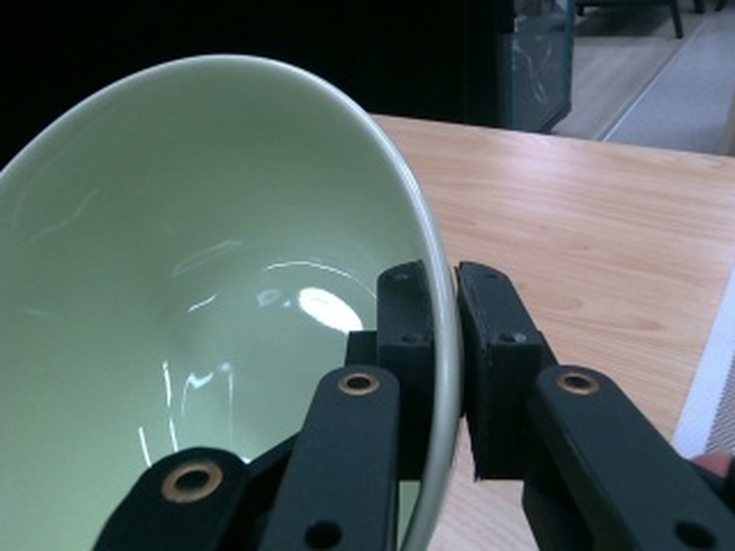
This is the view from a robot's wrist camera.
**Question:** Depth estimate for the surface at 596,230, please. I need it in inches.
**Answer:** Approx. 15.4 inches.

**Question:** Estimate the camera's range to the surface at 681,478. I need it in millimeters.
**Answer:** Approx. 50 millimeters.

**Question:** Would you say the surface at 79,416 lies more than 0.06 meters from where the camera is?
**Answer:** Yes.

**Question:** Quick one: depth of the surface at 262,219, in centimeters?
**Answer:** Approx. 14.0 centimeters.

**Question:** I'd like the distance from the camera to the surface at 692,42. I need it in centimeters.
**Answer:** Approx. 257.5 centimeters.

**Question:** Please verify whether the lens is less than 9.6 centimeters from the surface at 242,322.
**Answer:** No.

